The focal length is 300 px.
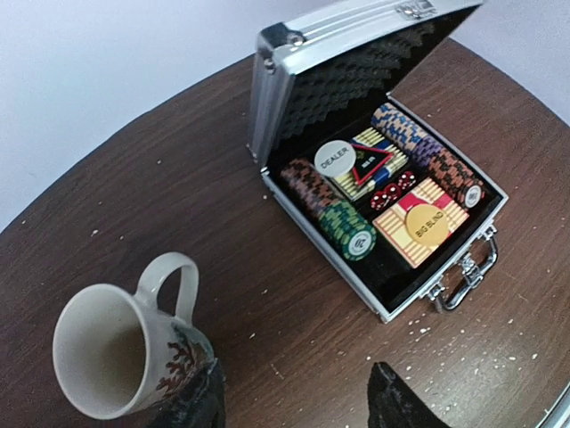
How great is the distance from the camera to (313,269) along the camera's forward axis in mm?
310

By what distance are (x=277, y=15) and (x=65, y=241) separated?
534mm

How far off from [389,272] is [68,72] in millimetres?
522

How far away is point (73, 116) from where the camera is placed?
383 mm

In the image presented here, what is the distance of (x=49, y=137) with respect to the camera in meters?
0.376

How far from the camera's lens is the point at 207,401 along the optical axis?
0.074 m

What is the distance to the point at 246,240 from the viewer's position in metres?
0.333

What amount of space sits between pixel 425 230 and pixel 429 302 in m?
0.075

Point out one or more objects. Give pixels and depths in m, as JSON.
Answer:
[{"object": "gold big blind button", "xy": [429, 224], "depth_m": 0.285}, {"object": "white patterned mug", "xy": [107, 352], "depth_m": 0.211}, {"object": "case", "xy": [392, 281], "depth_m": 0.281}, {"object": "white dealer button", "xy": [336, 160], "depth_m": 0.325}, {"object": "card box", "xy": [399, 161], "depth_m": 0.327}]

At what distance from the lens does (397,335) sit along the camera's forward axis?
0.884 feet

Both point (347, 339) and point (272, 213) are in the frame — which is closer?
point (347, 339)

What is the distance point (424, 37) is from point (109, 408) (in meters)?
0.350

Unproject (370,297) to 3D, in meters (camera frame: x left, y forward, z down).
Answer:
(-0.071, 0.260, 0.067)

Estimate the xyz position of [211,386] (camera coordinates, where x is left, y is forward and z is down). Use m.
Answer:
(0.025, 0.079, 0.049)

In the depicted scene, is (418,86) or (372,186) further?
(418,86)

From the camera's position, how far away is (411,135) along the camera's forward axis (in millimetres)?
322

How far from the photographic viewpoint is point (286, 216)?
0.341 m

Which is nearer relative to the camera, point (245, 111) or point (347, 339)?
point (347, 339)
